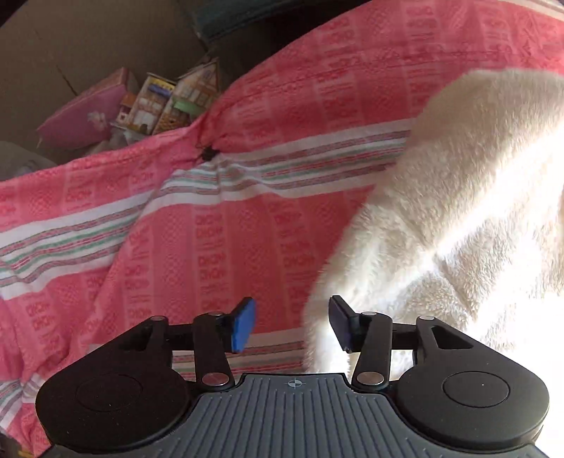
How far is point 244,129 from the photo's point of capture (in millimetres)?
329

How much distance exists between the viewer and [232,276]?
1.017 ft

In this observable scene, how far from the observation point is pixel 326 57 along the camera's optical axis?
0.256 meters

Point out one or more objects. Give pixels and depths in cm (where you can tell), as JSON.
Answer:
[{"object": "pink patterned bedsheet", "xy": [211, 229], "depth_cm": 33.4}, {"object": "fluffy white fleece garment", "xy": [458, 211]}, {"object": "pink box", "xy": [88, 112], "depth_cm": 44.7}]

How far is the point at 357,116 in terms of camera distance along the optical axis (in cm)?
29.7

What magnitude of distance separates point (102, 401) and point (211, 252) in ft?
0.939

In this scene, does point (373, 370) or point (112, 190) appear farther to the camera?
point (112, 190)

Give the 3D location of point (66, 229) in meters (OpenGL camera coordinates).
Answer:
(-0.269, 0.012, -0.226)

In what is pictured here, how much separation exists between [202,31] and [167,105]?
161 mm

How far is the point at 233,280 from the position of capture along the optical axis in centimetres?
30.8

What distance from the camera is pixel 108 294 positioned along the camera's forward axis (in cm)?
25.4

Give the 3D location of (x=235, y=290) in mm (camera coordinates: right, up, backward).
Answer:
(-67, -61, -303)

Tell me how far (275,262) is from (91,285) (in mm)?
252

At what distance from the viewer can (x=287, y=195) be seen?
34.0 centimetres

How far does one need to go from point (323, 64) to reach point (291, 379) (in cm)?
31.9

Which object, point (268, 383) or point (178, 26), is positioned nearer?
point (268, 383)

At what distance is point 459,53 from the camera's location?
8.26 inches

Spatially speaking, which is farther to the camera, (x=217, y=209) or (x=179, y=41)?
(x=179, y=41)
